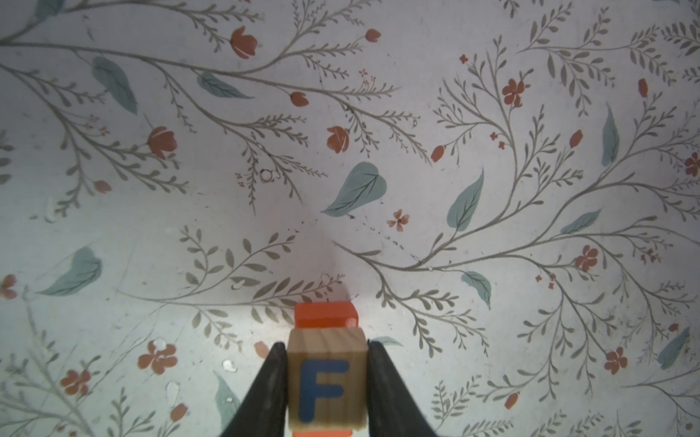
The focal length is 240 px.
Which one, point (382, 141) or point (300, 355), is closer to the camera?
point (300, 355)

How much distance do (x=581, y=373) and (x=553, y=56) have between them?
18.4cm

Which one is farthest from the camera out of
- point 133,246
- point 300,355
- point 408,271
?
point 408,271

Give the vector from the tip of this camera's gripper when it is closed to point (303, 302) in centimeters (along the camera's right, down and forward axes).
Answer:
(-1.3, -1.0, 3.1)

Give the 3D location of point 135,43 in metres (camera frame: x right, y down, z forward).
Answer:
(-0.080, -0.067, 0.101)

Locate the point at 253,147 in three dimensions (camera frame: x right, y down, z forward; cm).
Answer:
(-3.5, -2.9, 11.3)

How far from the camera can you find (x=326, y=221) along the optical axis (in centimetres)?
12.2

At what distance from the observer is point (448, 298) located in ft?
0.453

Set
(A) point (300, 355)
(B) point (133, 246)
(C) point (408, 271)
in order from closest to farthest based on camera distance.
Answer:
(A) point (300, 355) < (B) point (133, 246) < (C) point (408, 271)

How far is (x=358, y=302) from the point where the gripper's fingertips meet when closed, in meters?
0.040

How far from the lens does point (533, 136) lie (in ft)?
0.440

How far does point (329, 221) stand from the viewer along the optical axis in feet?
0.401

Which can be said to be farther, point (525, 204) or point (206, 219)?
point (525, 204)

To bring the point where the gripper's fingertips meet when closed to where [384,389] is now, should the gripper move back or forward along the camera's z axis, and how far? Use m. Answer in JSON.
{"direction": "back", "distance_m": 0.026}

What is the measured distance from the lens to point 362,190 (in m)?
0.123

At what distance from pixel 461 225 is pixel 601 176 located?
0.304 feet

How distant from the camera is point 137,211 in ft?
0.356

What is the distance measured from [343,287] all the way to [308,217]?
39mm

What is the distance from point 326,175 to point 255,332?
3.21 inches

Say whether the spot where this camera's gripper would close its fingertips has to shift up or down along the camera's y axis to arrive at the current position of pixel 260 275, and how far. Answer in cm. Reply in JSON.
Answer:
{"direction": "up", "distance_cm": 2.4}

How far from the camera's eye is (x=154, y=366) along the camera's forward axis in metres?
0.118

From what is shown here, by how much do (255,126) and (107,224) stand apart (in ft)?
0.248

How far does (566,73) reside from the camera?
5.21 inches

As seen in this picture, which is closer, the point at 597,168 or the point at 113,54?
the point at 113,54

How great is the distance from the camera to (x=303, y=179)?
0.118 m

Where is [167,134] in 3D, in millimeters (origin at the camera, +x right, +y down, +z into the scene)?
(-70, -33, 107)
